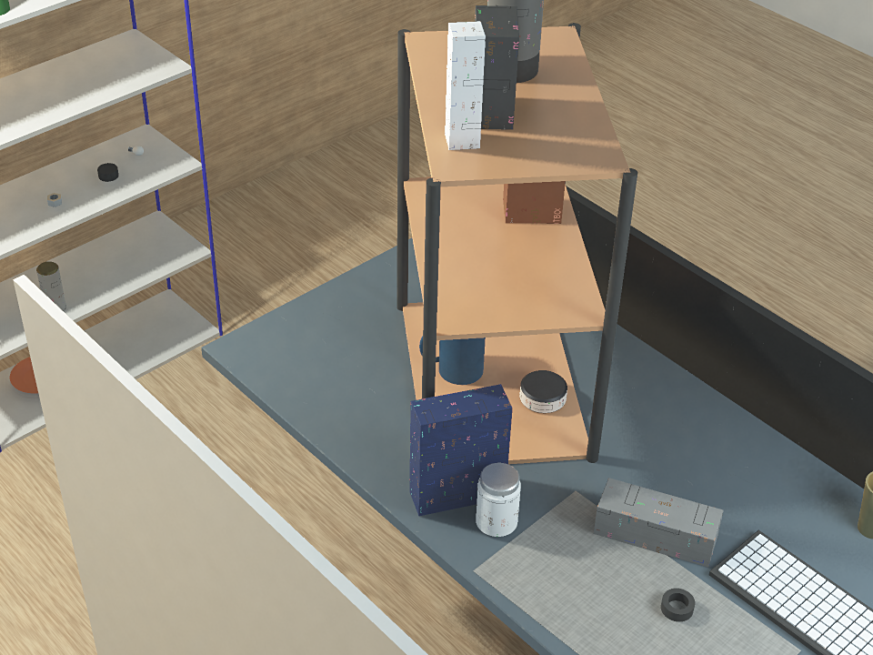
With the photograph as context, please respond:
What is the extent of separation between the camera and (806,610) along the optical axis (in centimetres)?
220.4

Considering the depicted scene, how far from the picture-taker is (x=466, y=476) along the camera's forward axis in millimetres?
2323

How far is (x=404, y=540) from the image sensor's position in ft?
10.98

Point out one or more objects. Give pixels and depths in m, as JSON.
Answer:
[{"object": "box", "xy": [657, 521], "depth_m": 2.266}]

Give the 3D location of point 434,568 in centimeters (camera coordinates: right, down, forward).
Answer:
(-0.5, 56.3, 328.7)

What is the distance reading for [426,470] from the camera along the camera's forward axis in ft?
7.50

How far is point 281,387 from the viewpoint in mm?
2586

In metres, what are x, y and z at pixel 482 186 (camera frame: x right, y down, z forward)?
(0.083, -0.257, 2.552)

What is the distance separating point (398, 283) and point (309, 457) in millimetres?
962

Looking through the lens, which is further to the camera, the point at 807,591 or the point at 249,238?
the point at 249,238

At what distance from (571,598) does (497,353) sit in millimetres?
579

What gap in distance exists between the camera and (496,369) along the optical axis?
8.595 feet

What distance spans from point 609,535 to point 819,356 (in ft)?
1.64

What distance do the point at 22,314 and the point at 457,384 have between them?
0.78m

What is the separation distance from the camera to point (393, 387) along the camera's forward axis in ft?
8.50

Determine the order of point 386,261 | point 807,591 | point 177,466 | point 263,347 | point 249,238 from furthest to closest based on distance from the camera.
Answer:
point 249,238 > point 386,261 > point 263,347 > point 807,591 > point 177,466

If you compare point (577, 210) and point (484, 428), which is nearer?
point (484, 428)

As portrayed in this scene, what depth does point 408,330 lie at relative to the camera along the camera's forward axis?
2.70 meters
